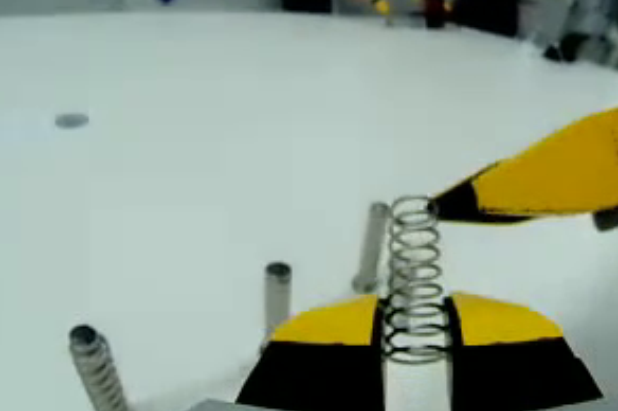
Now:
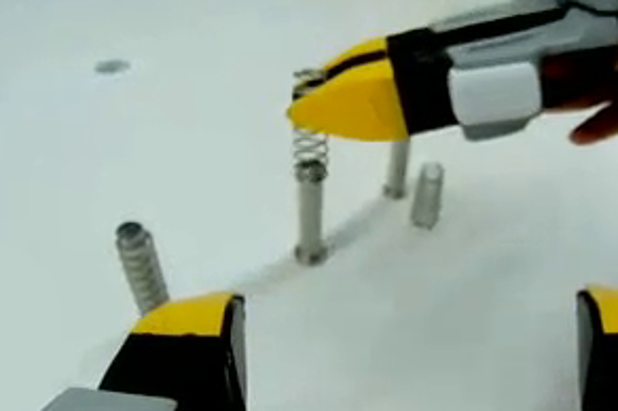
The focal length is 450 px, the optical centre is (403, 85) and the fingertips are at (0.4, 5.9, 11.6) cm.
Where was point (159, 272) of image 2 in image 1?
[116, 377]
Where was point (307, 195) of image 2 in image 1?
[274, 297]
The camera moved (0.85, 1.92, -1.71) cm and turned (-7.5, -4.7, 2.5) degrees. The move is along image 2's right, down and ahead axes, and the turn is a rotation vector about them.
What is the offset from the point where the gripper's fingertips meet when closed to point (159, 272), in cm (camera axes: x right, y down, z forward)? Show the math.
Same point in image 1: (116, 377)
Lens distortion: too large to triangulate
Estimated depth ~ 15.0 cm
Right of the camera ~ -9.8 cm
Down from the camera ~ 7.5 cm
From the fingertips = (right, down, depth) - fingertips = (-9.8, 7.5, 15.0) - (0.4, 5.9, 11.6) = (-10.2, 1.6, 3.4) cm
Between the fingers? no
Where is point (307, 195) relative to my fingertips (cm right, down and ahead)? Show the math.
Same point in image 1: (274, 297)
Lens distortion: too large to triangulate
Estimated depth ~ 19.8 cm
Right of the camera ~ -4.4 cm
Down from the camera ~ 5.0 cm
From the fingertips = (right, down, depth) - fingertips = (-4.4, 5.0, 19.8) - (0.4, 5.9, 11.6) = (-4.8, -0.9, 8.2) cm
Between the fingers? no
